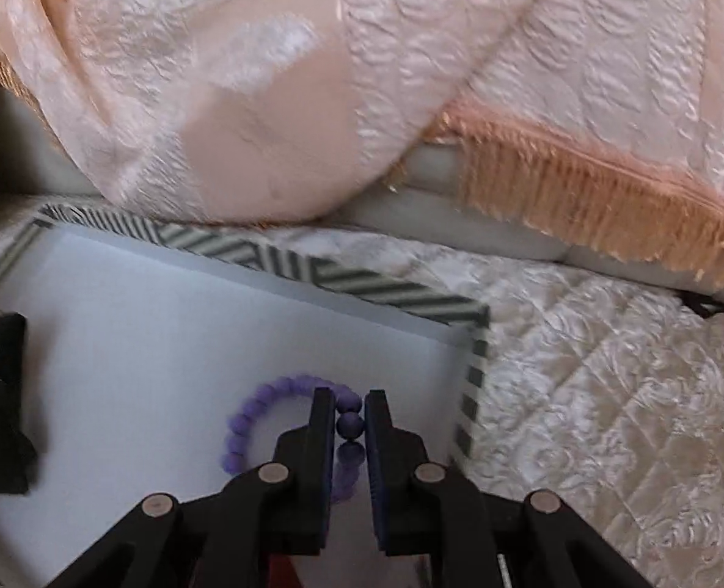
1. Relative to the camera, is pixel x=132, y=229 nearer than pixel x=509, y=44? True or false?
false
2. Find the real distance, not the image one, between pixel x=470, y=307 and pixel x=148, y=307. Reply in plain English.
Around 17.4 centimetres, point to point.
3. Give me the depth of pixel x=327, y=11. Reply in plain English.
Looks like 12.0 centimetres.
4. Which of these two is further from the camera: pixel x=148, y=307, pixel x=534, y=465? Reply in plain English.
Pixel x=148, y=307, it's more distant.
